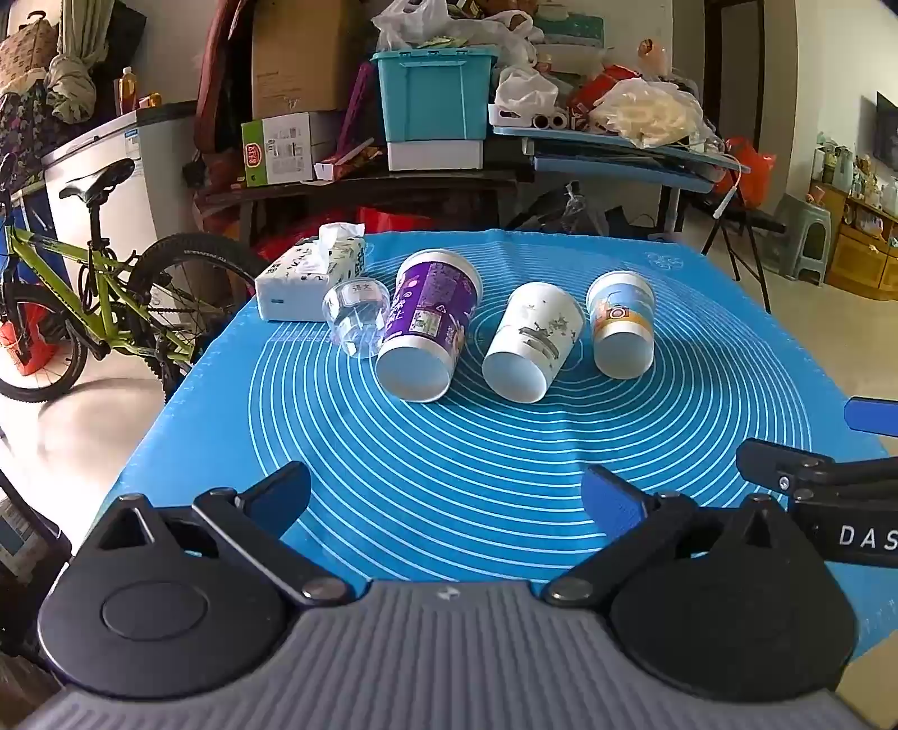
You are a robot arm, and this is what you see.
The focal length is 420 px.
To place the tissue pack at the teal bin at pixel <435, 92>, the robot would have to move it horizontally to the right in the image.
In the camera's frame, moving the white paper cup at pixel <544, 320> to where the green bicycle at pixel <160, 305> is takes 0.695 m left, 0.104 m up and 0.452 m forward.
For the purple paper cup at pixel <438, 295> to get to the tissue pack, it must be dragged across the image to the left.
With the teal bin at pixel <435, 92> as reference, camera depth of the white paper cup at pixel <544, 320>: closer.
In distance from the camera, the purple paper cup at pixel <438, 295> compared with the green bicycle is closer.
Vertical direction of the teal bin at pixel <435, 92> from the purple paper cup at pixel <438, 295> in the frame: up
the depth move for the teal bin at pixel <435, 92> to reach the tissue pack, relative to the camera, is closer
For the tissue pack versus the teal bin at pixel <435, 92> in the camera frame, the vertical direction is down.
